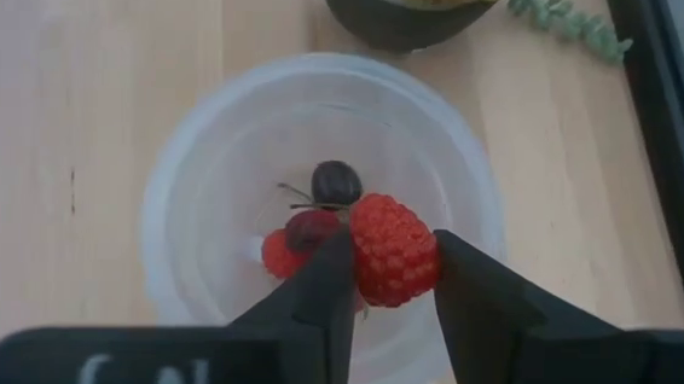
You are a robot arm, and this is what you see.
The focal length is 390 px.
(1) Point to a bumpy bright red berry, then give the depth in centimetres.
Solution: (393, 249), 9.3 centimetres
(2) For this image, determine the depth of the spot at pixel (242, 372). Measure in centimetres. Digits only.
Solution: 3.8
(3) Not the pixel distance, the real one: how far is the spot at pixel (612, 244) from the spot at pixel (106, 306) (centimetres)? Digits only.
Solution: 25.7
